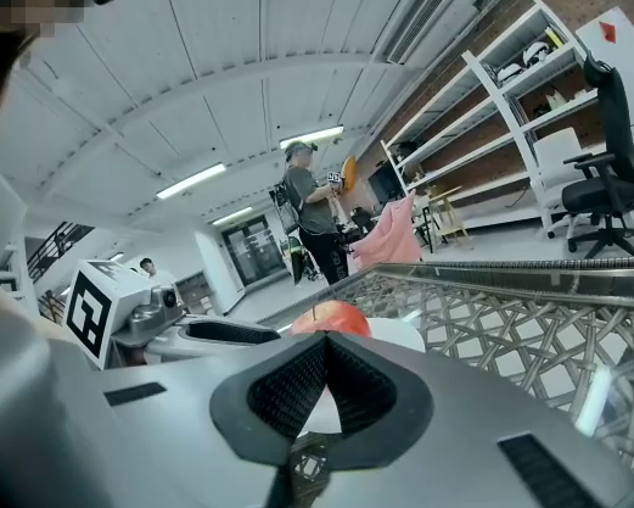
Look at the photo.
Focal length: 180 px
Query: Estimate how far from the lens the apple located at 331,318 is.
Result: approximately 15 centimeters
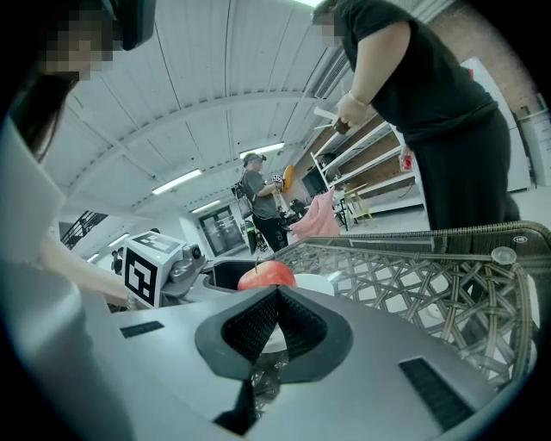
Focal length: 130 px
Query: Estimate how far from the lens the surface at 316,118 is.
Result: approximately 304 centimeters
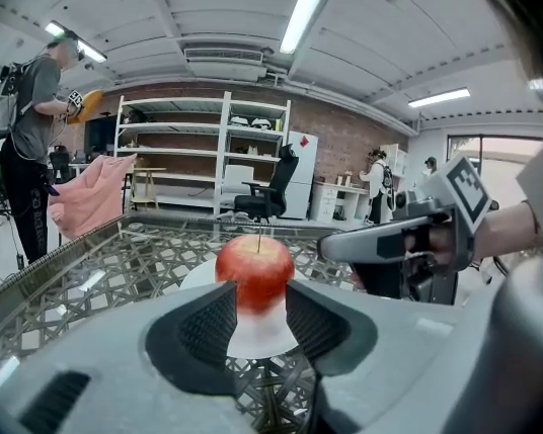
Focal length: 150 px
Query: Estimate how far from the lens the apple located at 254,264 is.
Result: approximately 13 centimeters
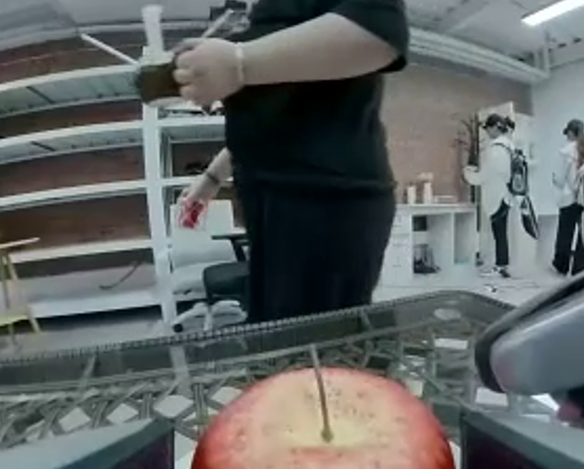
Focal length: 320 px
Query: Estimate how far from the lens the surface at 45,171 is.
Result: approximately 263 centimeters
